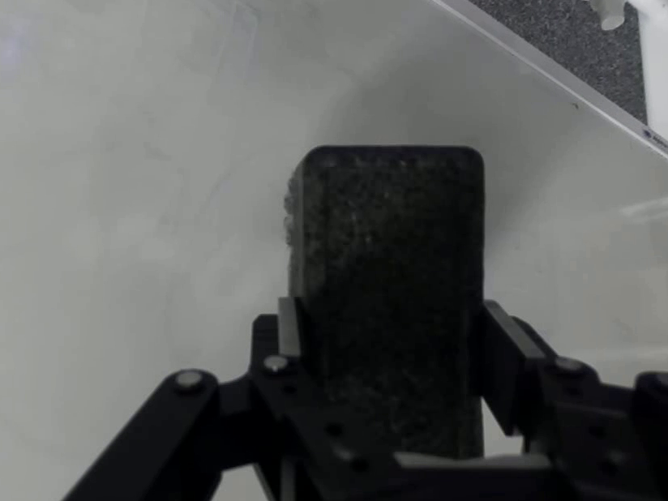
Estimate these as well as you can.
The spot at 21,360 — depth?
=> It's 191 millimeters away.
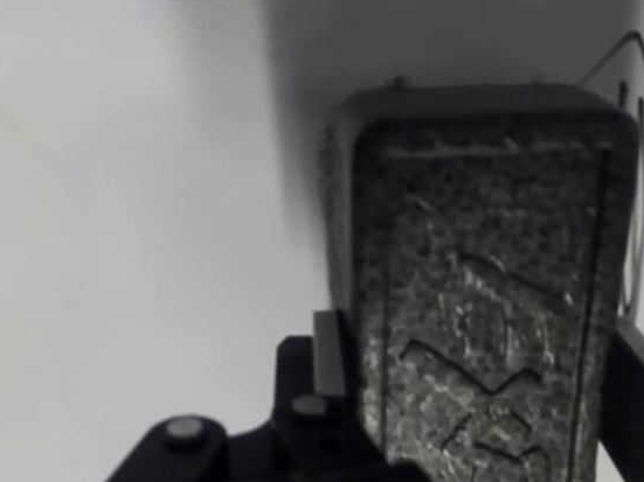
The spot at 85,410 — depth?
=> It's 203 millimeters away.
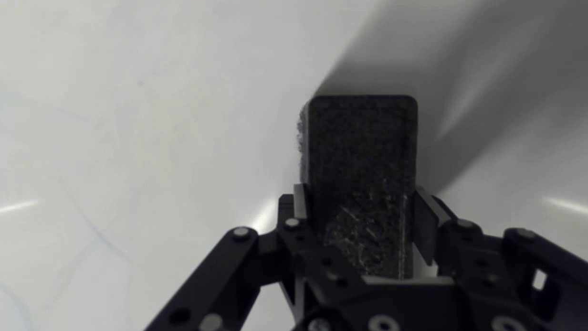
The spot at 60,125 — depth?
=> It's 192 millimeters away.
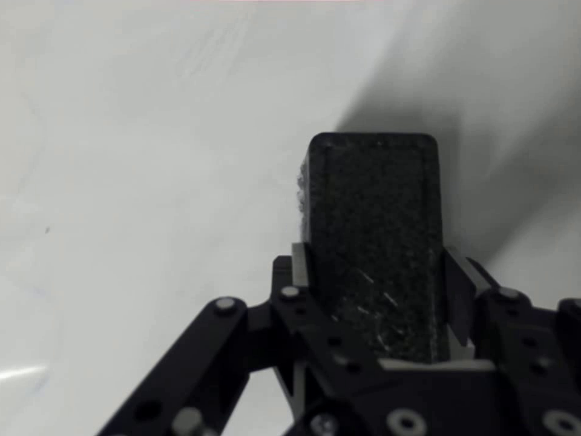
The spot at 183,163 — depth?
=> It's 217 millimeters away.
